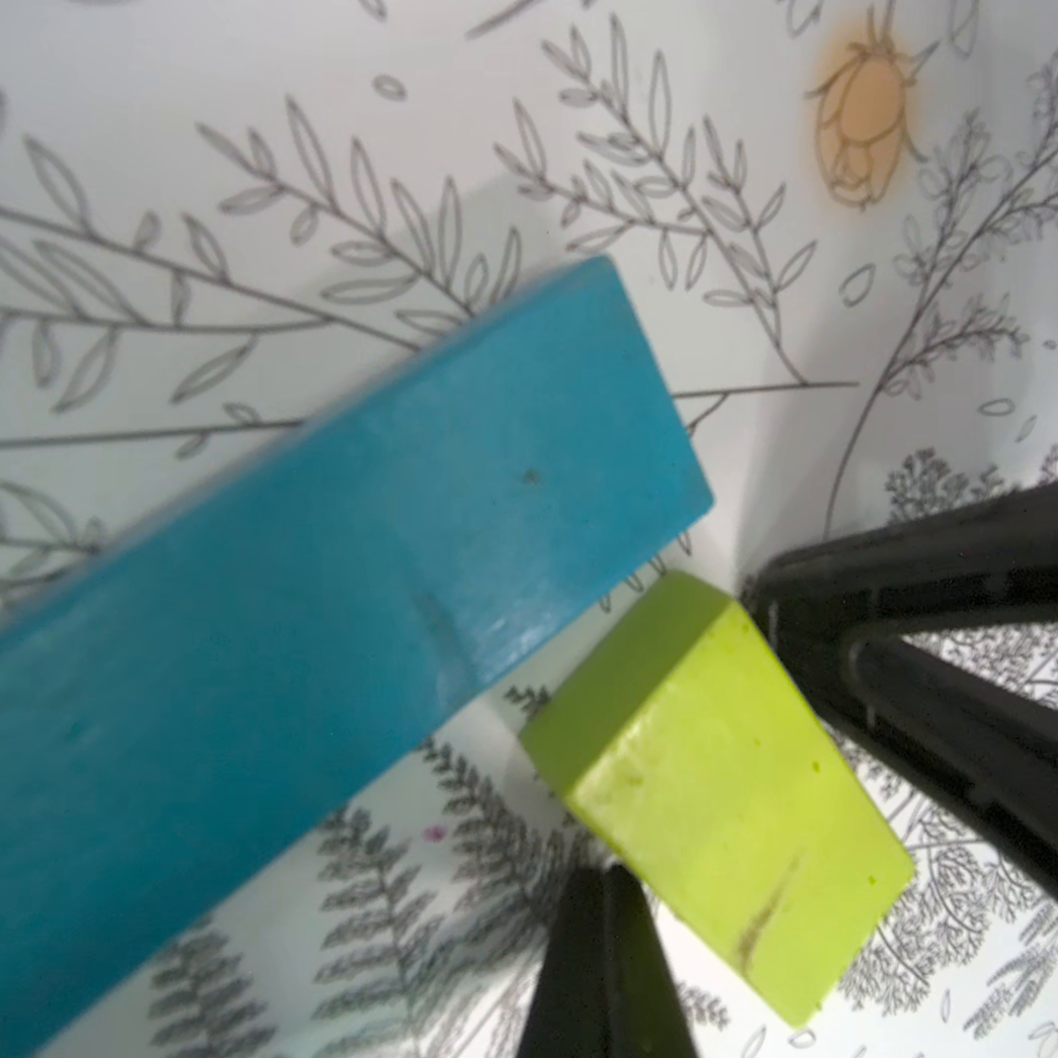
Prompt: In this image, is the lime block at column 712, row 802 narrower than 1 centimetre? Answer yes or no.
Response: No.

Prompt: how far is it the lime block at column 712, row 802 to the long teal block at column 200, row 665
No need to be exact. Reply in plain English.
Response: It's about 6 centimetres.

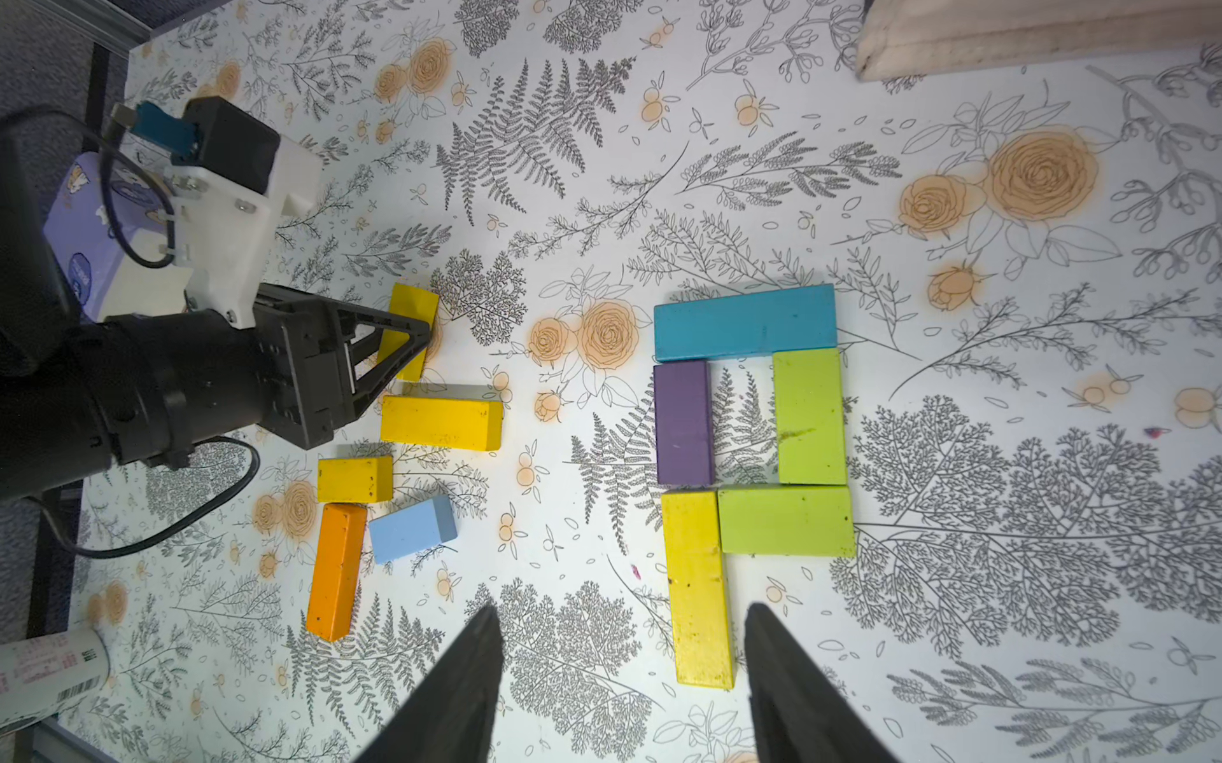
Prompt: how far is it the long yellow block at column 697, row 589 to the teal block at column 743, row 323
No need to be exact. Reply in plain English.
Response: It's about 13 centimetres.

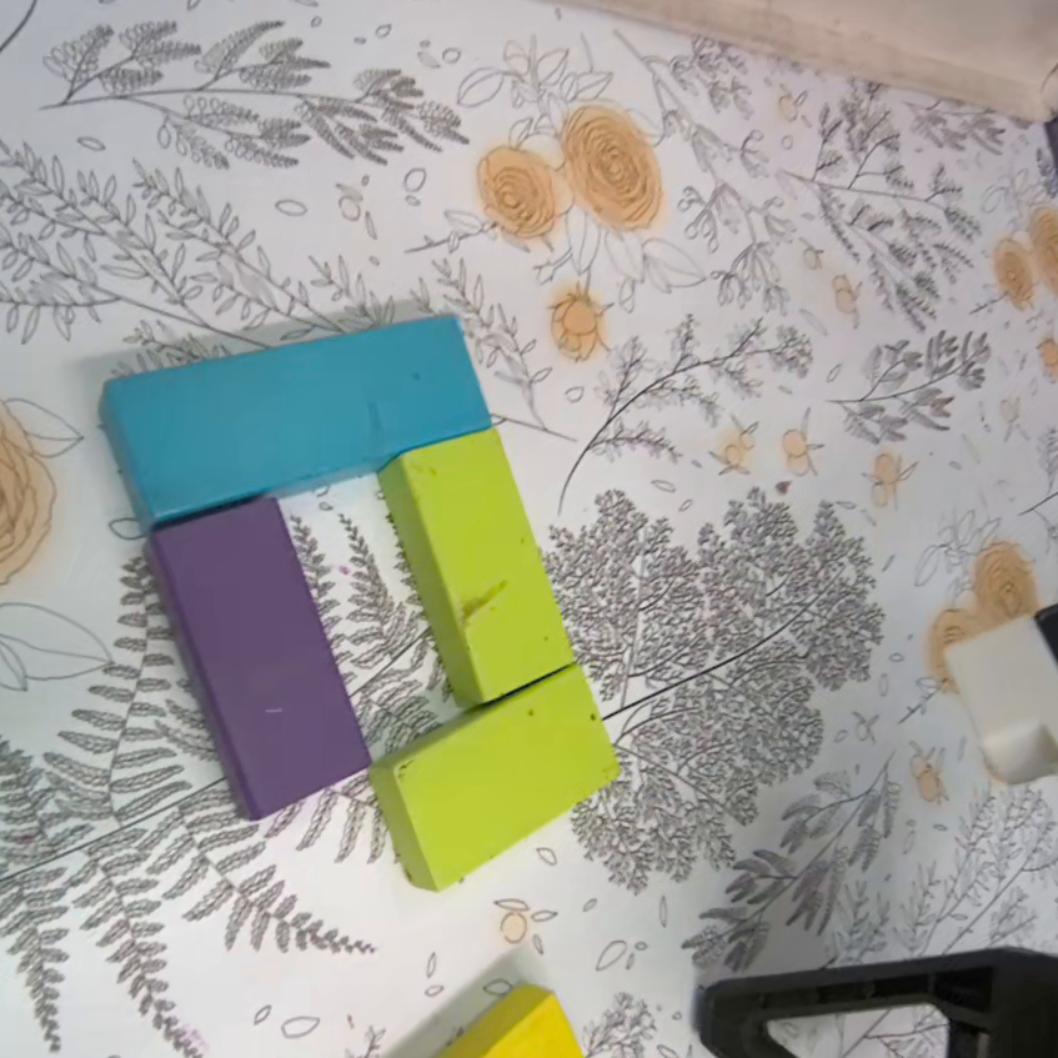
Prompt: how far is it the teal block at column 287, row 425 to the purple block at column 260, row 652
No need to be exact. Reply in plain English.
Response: It's about 5 centimetres.

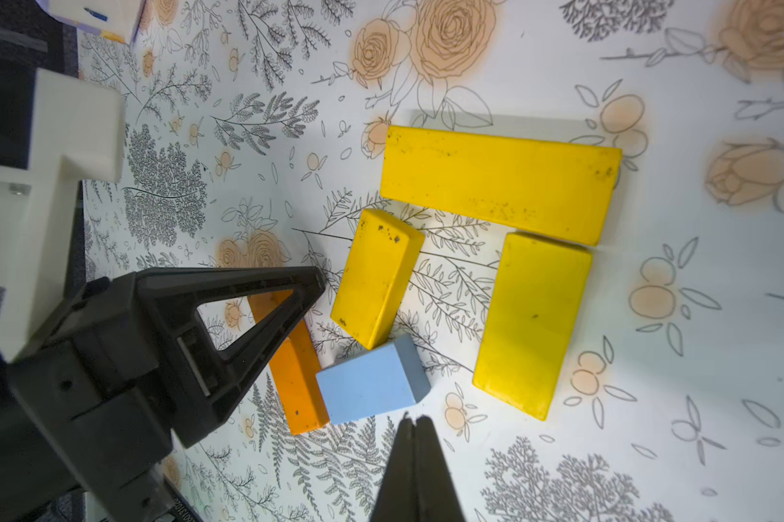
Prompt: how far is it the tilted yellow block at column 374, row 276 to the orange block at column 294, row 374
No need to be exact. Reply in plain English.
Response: It's about 9 centimetres.

